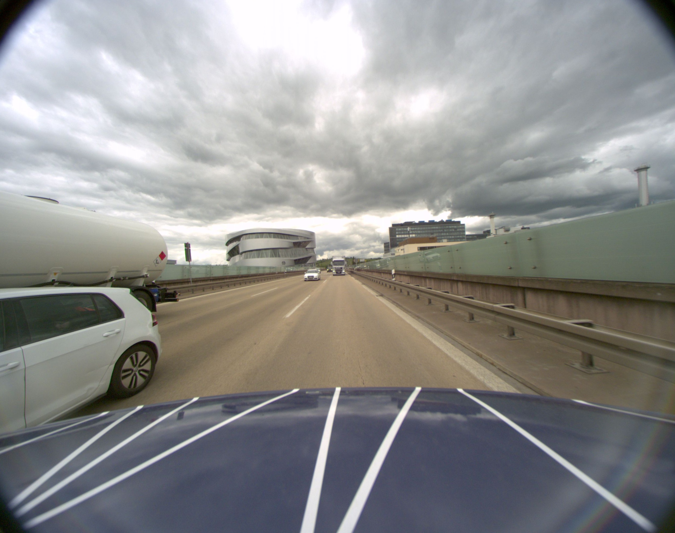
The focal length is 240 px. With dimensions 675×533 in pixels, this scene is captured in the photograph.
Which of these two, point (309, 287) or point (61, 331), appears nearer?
point (61, 331)

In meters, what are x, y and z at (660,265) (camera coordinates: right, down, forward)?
(4.04, -0.05, 2.98)

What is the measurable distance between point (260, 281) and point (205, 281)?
39.9 ft

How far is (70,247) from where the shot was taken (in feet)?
17.7

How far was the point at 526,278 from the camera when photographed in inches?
204

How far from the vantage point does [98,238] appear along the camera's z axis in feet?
20.0

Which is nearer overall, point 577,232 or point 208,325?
point 577,232

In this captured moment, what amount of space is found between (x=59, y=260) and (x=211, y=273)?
52.6 ft

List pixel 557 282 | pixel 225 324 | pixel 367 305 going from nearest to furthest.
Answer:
pixel 557 282 → pixel 225 324 → pixel 367 305

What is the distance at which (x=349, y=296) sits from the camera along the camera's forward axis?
13463 millimetres

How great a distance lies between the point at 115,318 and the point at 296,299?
9720 millimetres

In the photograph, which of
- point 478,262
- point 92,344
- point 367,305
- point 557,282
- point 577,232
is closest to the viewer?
point 92,344

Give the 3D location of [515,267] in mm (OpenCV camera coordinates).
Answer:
(4101, -39, 5506)

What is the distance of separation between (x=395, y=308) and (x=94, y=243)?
9.25 meters

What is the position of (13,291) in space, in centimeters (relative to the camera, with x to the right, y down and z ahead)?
(-633, 44, 462)

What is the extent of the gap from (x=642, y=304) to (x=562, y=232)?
1.58 metres

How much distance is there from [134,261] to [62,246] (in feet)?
6.14

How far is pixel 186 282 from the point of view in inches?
667

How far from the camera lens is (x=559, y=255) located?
4.38 meters

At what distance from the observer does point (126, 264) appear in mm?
6847

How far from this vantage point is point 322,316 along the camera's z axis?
8177mm

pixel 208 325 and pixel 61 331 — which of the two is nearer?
pixel 61 331

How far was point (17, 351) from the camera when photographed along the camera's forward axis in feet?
6.76
